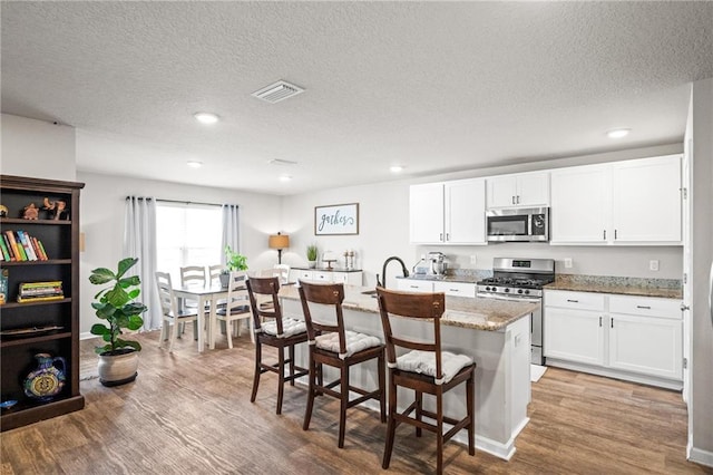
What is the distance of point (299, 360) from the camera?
3.79 meters

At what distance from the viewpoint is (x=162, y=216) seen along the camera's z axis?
652 centimetres

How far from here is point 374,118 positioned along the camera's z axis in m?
3.25

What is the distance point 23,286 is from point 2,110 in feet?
4.46

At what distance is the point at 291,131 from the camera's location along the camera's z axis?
357cm

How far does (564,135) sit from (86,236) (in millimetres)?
6266

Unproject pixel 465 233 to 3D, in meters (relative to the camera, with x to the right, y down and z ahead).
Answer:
(1.45, -0.05, 5.20)

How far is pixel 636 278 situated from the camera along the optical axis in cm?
426

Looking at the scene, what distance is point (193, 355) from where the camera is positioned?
4727 mm

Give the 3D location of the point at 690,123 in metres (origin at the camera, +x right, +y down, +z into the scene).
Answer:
(2.41, -0.82, 2.80)

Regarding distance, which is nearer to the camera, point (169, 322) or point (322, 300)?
point (322, 300)

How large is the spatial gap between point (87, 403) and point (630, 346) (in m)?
5.02

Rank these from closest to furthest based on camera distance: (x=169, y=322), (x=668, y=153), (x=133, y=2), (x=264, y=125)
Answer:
(x=133, y=2) < (x=264, y=125) < (x=668, y=153) < (x=169, y=322)

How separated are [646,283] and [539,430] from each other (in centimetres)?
245

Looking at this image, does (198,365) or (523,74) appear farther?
(198,365)

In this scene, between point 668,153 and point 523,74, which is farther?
point 668,153

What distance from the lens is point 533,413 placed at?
3.12 meters

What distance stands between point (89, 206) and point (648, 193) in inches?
277

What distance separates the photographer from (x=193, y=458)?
8.16ft

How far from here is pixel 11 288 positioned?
3.11 metres

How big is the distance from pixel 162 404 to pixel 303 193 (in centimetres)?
517

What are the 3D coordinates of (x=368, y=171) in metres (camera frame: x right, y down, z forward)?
(0.17, -0.95, 5.55)

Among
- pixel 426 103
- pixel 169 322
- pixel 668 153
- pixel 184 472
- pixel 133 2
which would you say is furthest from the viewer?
pixel 169 322
